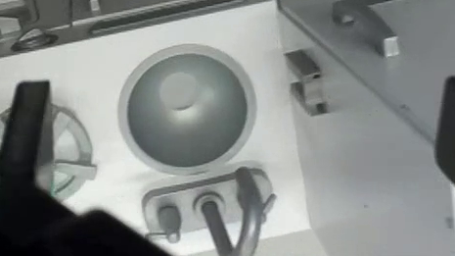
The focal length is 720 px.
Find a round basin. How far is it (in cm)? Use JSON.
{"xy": [188, 132], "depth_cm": 87.4}
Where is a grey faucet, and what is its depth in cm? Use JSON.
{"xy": [214, 225], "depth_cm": 84.9}
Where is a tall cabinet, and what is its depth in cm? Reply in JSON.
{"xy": [454, 58], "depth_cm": 56.4}
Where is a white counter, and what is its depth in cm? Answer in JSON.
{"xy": [87, 73], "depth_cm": 84.0}
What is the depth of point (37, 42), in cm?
85.9
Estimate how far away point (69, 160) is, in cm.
85.9
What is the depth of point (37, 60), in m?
0.83
